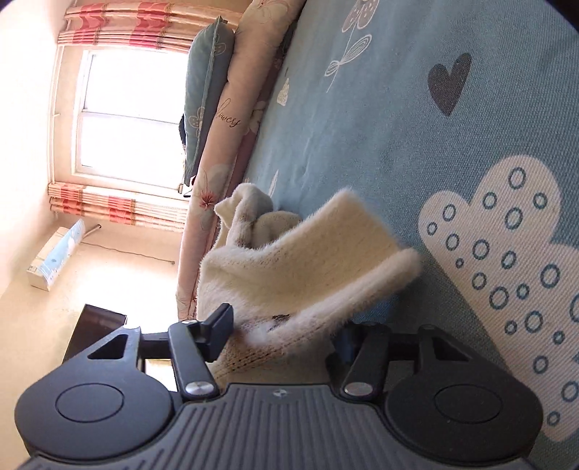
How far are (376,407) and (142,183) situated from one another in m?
3.097

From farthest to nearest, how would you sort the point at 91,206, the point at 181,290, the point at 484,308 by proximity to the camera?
the point at 91,206 > the point at 181,290 > the point at 484,308

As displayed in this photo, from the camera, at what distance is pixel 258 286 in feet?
0.494

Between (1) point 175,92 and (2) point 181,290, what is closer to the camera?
(2) point 181,290

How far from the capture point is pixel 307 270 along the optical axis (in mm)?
139

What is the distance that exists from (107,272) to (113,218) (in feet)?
2.100

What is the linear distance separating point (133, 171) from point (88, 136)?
695mm

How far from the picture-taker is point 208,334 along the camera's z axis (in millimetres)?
96

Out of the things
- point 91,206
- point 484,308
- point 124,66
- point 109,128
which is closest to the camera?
point 484,308

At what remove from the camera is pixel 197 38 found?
2.336 feet

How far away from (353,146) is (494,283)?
0.168 metres

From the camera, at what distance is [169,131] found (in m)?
2.350

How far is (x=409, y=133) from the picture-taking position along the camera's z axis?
146 millimetres

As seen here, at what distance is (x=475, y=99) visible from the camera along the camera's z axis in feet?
0.307

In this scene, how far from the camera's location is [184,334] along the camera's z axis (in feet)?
0.279

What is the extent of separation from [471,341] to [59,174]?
11.609 ft

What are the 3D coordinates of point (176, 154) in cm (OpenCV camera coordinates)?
(-108.0, -96.4, 251.0)

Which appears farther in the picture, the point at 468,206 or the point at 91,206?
the point at 91,206

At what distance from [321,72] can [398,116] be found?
0.239m

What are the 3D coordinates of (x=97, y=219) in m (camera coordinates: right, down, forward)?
(-2.211, -0.354, 2.693)

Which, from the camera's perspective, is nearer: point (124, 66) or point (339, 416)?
point (339, 416)

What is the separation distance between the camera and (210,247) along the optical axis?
1176 millimetres

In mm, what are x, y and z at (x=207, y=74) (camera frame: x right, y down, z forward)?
(-256, -605, 771)
